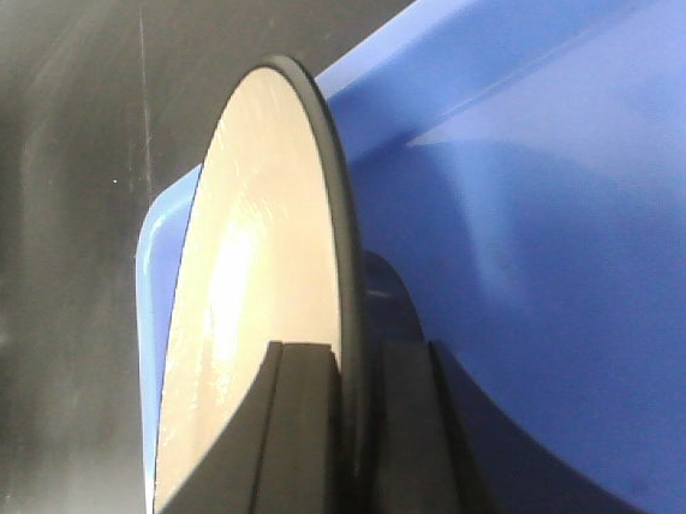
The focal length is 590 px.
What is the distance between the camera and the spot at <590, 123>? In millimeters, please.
174 mm

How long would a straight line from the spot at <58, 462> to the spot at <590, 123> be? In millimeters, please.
522 mm

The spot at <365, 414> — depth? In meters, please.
0.094 m

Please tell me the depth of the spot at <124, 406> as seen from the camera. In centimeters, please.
42.9 cm

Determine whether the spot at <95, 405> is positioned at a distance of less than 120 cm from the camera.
Yes

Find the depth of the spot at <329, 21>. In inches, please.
10.5 in

